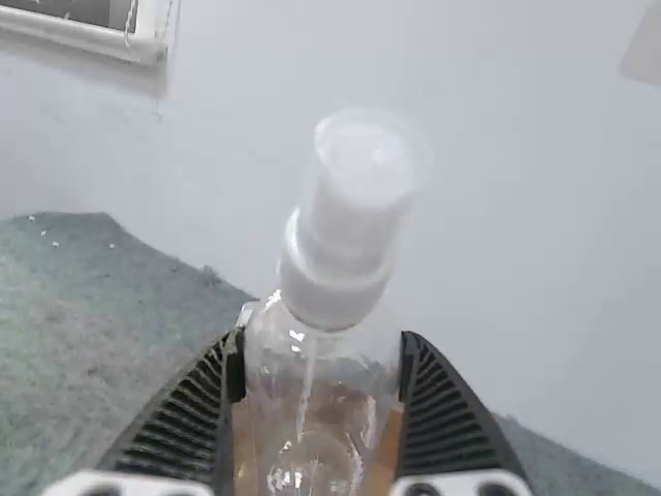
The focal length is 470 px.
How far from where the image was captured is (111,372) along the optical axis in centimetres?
40.7

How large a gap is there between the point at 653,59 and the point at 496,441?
42.6 centimetres

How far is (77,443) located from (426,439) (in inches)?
12.86

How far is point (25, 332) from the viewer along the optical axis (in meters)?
0.439

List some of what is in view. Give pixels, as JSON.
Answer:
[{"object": "clear plastic spray-topped bottle", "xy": [315, 382]}]

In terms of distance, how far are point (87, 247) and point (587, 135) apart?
60.2 centimetres

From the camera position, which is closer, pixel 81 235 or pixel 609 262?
pixel 609 262

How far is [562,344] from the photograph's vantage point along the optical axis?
45.5 cm

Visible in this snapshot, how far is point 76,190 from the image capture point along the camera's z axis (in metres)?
0.740

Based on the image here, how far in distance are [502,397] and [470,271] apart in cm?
14.1

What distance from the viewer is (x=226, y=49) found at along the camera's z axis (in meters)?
0.561

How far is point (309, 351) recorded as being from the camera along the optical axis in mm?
112

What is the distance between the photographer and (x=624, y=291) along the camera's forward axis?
1.387ft

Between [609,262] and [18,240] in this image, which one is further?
[18,240]

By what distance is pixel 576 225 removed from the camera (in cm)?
43.4

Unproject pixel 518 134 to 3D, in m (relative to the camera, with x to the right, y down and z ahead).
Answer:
(0.181, -0.105, 0.441)

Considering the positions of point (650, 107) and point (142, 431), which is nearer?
point (142, 431)

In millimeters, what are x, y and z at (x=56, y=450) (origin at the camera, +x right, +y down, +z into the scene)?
(-186, 140, 322)
